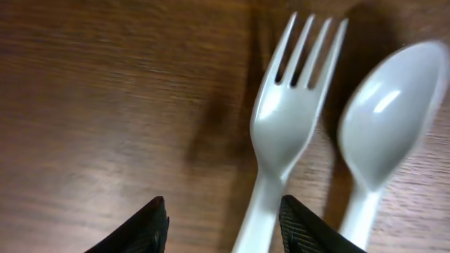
Query: The cutlery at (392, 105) gets reached by a sideways scan starting at the image centre if the scan goes which way, left or right?
A. left
B. right
Result: B
Query: If the cutlery were knocked straight sideways toward the farther of the photo's left and right edges, which edge would it head for, right or left?
A. right
B. left
Result: B
